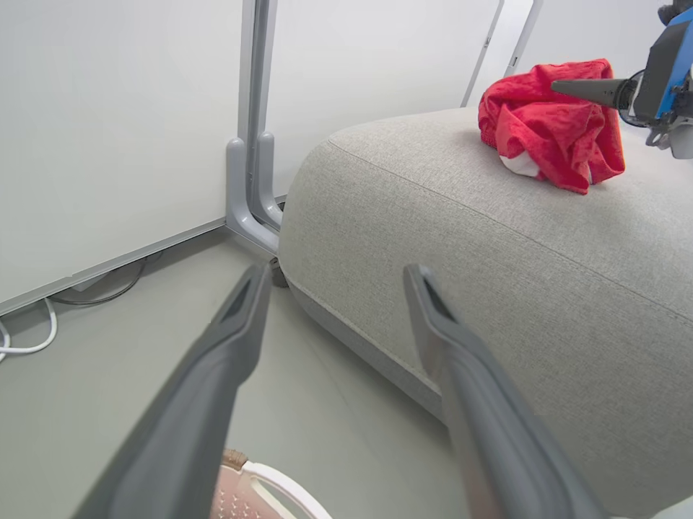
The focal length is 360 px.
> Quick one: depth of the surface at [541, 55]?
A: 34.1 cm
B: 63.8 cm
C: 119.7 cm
C
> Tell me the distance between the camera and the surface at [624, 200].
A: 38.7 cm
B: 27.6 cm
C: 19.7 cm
A
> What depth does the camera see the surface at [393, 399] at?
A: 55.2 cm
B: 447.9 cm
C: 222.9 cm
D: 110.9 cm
A
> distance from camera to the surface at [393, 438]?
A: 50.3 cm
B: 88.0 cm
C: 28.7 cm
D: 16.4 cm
A
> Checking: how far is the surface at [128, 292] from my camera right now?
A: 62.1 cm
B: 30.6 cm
A
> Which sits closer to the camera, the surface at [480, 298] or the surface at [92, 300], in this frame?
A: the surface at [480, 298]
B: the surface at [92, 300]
A
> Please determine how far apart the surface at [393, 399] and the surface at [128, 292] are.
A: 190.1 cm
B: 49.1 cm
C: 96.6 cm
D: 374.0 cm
B
